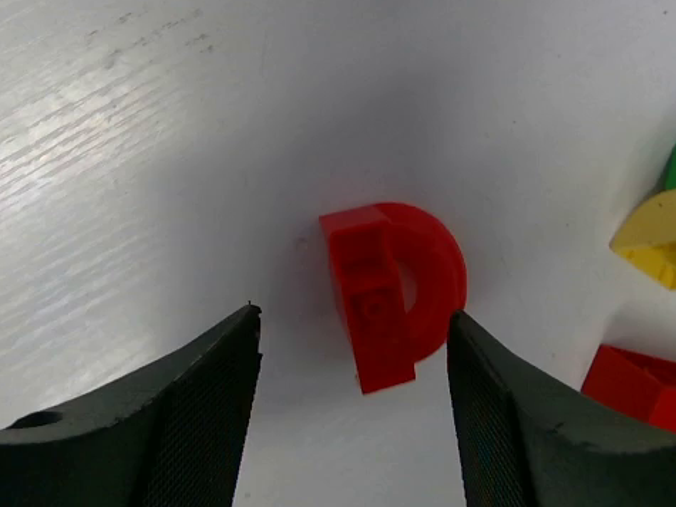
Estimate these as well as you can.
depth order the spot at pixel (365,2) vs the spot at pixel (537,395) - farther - The spot at pixel (365,2).
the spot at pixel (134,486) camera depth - 3 inches.
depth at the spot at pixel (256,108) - 6 inches.
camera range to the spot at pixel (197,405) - 4 inches.
